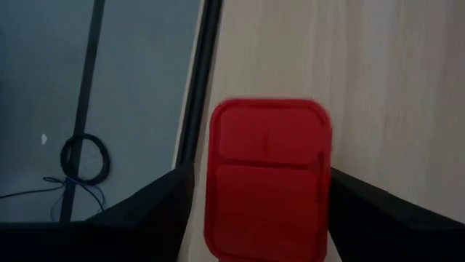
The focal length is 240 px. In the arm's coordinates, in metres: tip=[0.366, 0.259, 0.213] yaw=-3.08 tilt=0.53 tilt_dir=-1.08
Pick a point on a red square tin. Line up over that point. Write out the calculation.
Red square tin: at (268, 180)
Going straight down, the gripper lands at: (255, 174)
Offset right in the image ~ 0.009 m
Offset up in the image ~ -0.002 m
Image right, in the arm's axes = (cos(yaw), sin(yaw)) = (cos(-3.08), sin(-3.08)) = (-0.998, -0.062)
Image up, in the arm's axes = (-sin(yaw), cos(yaw)) = (0.062, -0.998)
Move = offset right * image right + offset up * image up = 0.009 * (-0.998, -0.062) + (-0.002) * (0.062, -0.998) = (-0.009, 0.001) m
Target = tip + move = (0.366, 0.259) + (-0.009, 0.001) = (0.357, 0.260) m
Length of the move = sqrt((-0.009)**2 + 0.001**2) = 0.009 m
Already lined up (within 0.02 m)? 0.009 < 0.02, so yes
